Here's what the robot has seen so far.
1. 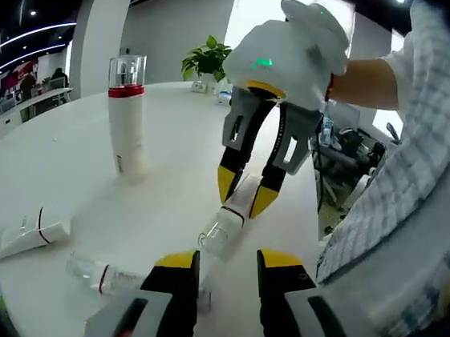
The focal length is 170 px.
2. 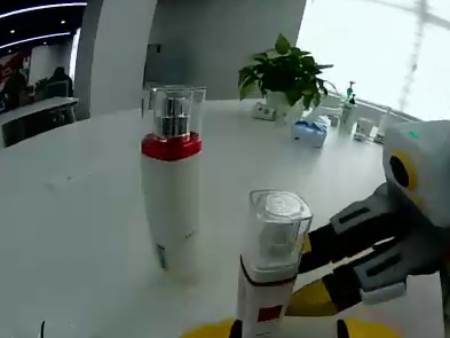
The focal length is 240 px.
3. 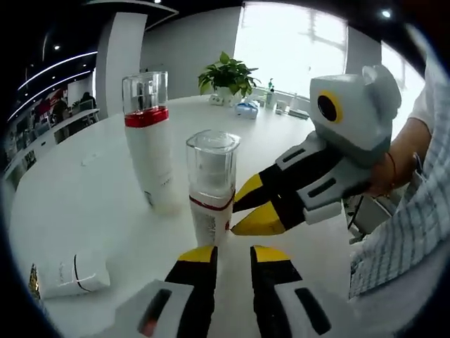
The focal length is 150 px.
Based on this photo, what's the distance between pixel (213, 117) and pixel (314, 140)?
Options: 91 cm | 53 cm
53 cm

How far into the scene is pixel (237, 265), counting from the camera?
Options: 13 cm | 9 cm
13 cm

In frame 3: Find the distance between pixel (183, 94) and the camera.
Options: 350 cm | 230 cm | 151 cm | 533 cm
230 cm

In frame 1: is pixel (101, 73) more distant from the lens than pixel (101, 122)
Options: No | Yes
Yes

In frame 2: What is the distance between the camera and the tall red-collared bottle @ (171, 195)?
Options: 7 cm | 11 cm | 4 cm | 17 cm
17 cm

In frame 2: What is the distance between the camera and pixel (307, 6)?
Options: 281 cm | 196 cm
196 cm

